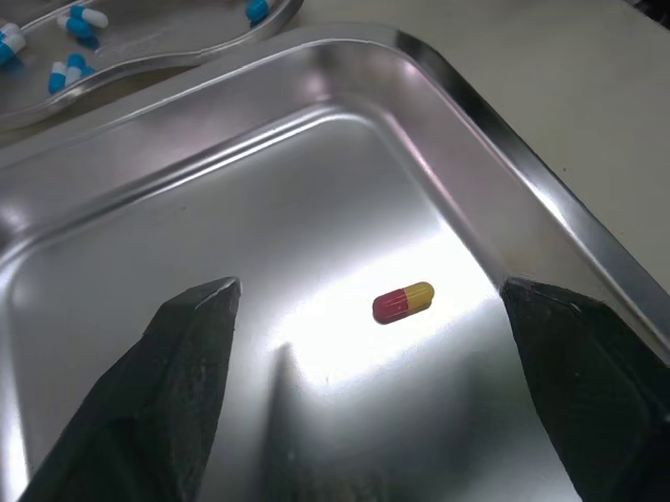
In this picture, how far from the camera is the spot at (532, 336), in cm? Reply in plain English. From the viewpoint of this photo, the spot at (532, 336) is 8.8 cm away.
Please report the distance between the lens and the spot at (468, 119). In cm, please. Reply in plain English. Along the camera's viewing axis, the spot at (468, 119) is 13.8 cm out.
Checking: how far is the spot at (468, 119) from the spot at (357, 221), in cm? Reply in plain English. The straight-line distance between the spot at (468, 119) and the spot at (357, 221) is 5.2 cm.
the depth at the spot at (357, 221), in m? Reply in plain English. The spot at (357, 221) lies at roughly 0.153 m from the camera.
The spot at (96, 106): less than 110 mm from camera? no
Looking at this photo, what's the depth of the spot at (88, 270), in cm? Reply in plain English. The distance between the lens and the spot at (88, 270) is 15.1 cm.
